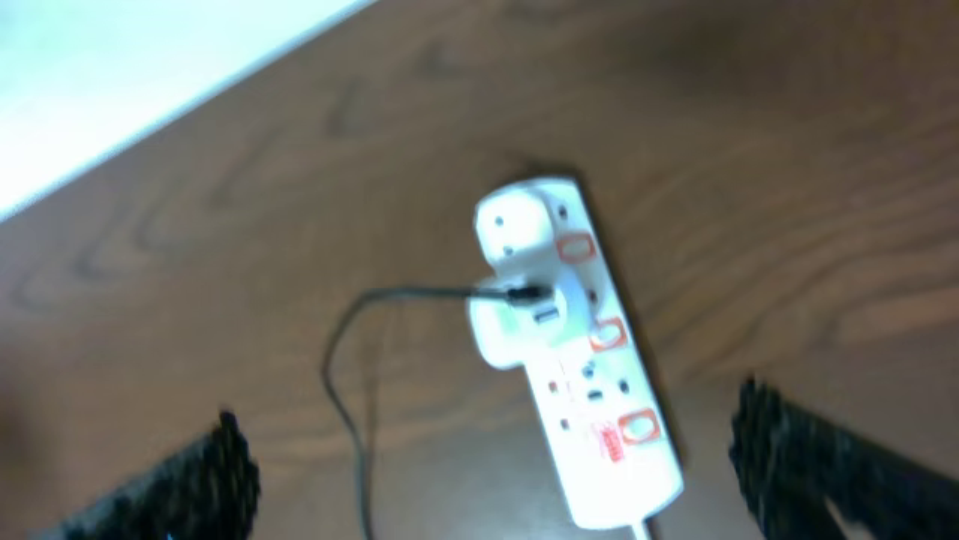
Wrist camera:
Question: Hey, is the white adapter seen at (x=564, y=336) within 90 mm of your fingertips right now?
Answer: no

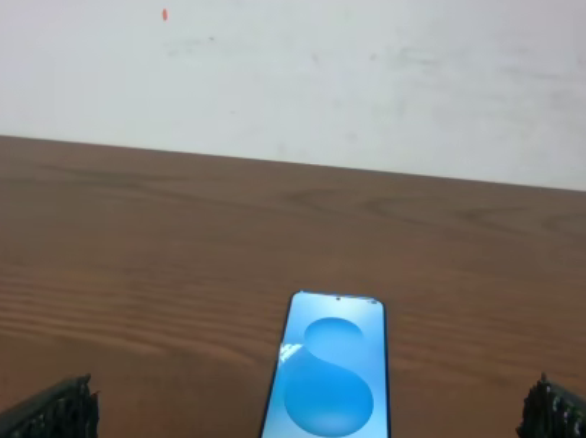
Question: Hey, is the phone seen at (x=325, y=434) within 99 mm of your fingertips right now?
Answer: no

